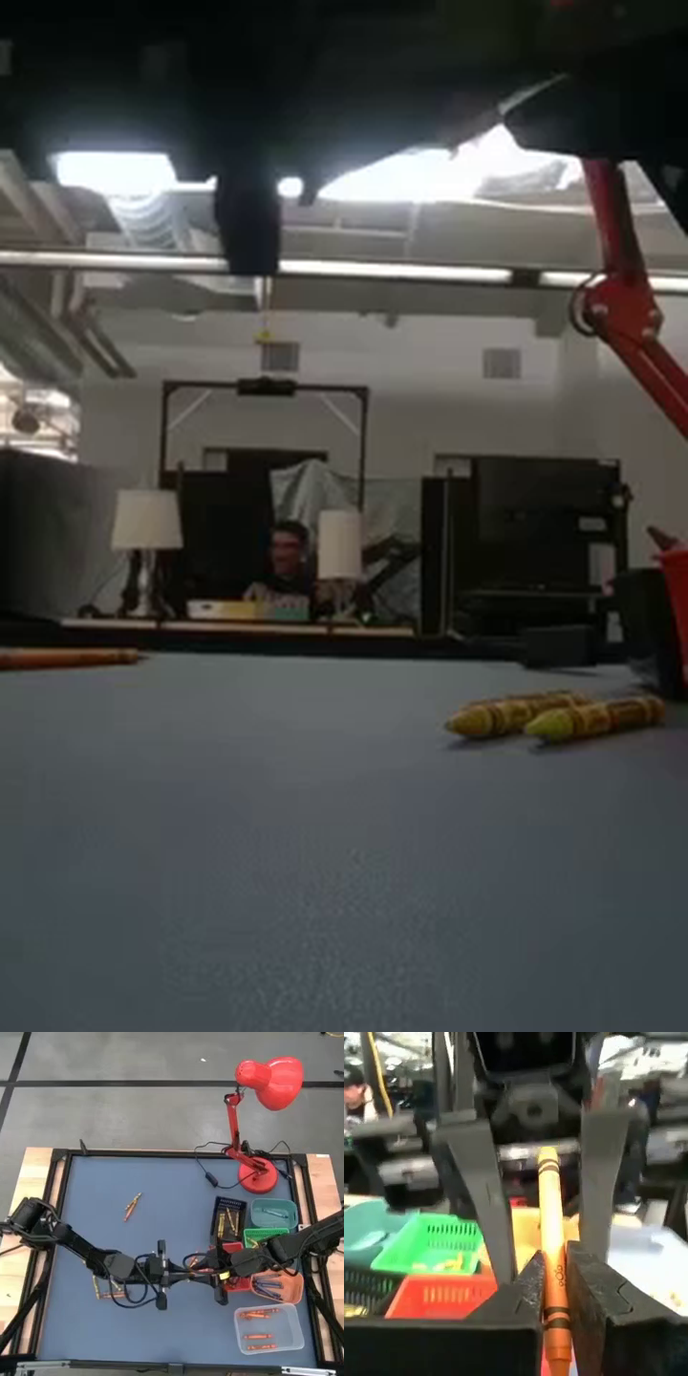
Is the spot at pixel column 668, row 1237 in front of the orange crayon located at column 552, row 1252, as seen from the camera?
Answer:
No
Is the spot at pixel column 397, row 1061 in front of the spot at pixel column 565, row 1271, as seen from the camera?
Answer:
No
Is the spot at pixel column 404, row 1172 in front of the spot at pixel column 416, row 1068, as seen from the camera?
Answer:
Yes
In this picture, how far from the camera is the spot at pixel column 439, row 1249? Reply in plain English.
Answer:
Its depth is about 47 centimeters.
